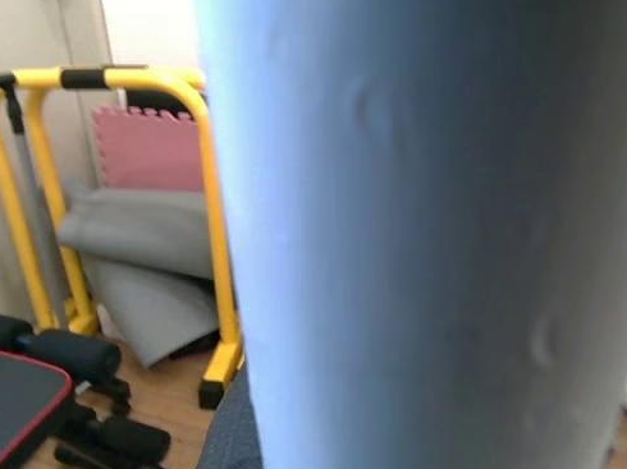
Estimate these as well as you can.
Ranking the point at (106,441) and the point at (485,183) by depth, the farther comes out as the point at (106,441).
The point at (503,293) appears at a camera distance of 3.2 inches.
Along the camera's viewing axis, the point at (32,285) is 46.8 inches out.
Between the point at (72,247) and the point at (484,367), the nearer to the camera turns out to be the point at (484,367).
Looking through the camera, the point at (415,246) is about 3.2 inches away.
